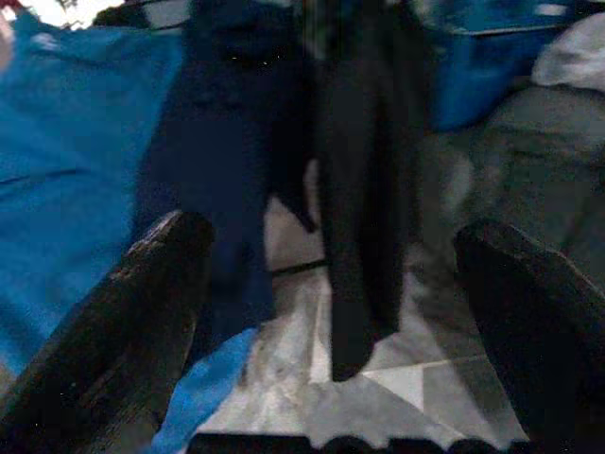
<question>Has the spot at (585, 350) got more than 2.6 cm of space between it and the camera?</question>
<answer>Yes.</answer>
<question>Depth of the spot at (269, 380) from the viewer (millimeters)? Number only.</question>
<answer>874</answer>
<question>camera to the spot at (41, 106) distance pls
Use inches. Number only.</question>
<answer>14.1</answer>
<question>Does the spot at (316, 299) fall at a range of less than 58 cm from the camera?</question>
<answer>No.</answer>
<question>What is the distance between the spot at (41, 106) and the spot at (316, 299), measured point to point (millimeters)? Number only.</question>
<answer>788</answer>
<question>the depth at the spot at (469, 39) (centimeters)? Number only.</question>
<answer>62.6</answer>
